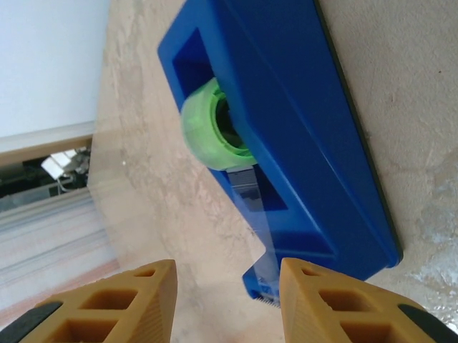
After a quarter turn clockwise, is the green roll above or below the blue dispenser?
Above
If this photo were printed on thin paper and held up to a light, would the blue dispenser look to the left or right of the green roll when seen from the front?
Right
